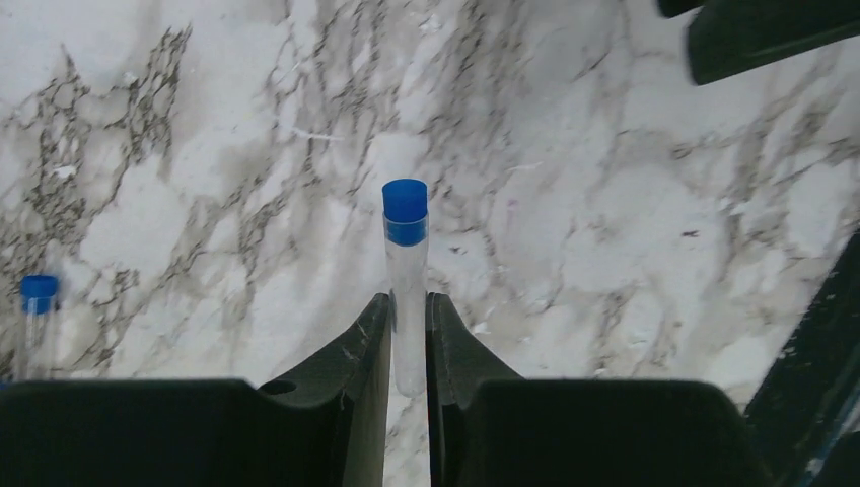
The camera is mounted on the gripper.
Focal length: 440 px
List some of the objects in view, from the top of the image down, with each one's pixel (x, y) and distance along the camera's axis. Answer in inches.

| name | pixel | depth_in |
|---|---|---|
| dark green plastic part | [725, 39] | 3.9 |
| dark green plastic part | [808, 396] | 10.7 |

